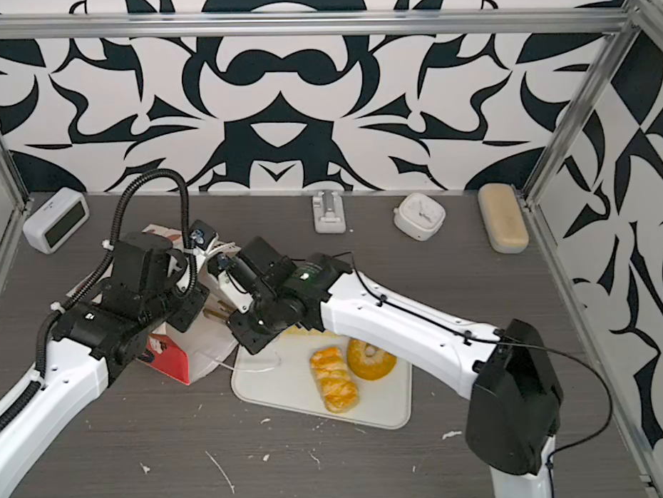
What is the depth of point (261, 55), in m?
1.03
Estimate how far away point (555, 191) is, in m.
1.21
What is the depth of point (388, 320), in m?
0.56
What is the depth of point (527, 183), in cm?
125.2
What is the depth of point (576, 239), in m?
1.14
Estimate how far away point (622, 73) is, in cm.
100.6
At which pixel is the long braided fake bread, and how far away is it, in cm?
(335, 379), 89.6 cm
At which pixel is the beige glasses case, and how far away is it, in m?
(506, 227), 1.125 m
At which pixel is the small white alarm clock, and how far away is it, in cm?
(418, 215), 115.0 cm
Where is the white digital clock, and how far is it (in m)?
(53, 225), 1.087 m
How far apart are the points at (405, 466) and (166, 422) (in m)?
0.39
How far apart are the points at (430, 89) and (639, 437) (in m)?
0.73
